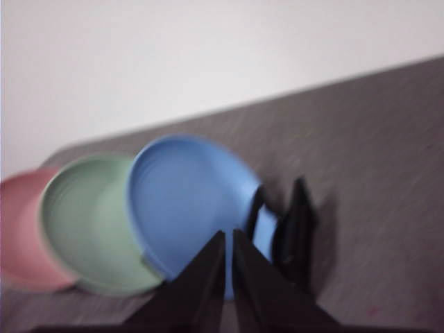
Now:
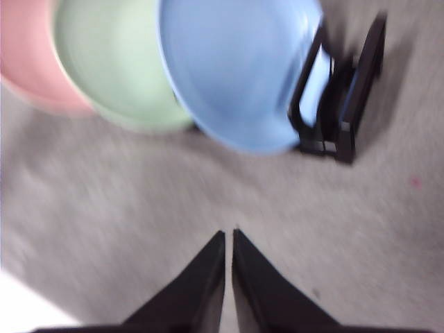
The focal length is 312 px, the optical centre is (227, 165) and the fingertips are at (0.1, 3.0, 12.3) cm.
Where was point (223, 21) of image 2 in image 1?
[184, 192]
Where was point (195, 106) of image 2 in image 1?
[162, 258]
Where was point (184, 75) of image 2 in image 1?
[153, 236]
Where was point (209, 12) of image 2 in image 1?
[173, 187]
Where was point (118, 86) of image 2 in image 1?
[99, 257]
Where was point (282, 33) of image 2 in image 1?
[232, 199]
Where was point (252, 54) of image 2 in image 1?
[208, 215]
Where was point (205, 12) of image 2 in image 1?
[171, 186]
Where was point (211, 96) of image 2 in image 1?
[176, 250]
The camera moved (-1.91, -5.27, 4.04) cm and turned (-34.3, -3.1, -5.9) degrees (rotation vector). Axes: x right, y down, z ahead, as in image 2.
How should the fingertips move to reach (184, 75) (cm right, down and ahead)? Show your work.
In image 1: (153, 236)
Lens distortion: small
With the camera's turn undone = (153, 236) rotated by (34.3, 3.1, 5.9) degrees = (171, 35)
Shift in y = 35 - 75 = -40 px
Pixels from centre = 35 - 165 = -130 px
Depth = (focal length * move down - pixels from centre * move ahead) / shift = (312 * (-5.27) - (-130) * 4.04) / (-40) = (-1644.24 - (-525.2)) / (-40) = -1119.04 / (-40) = 28.0 cm
Right of the camera = (x - centre x) * depth / focal length = (184 - 227) * 28.0 / 312 = -3.9 cm
Down from the camera = (y - centre y) * depth / focal length = (75 - 165) * 28.0 / 312 = -8.1 cm
Offset = (right, down, depth) - fingertips = (-3.9, -8.1, 28.0) - (0.1, 3.0, 12.3) = (-4.0, -11.1, 15.7) cm
Between the fingers? no
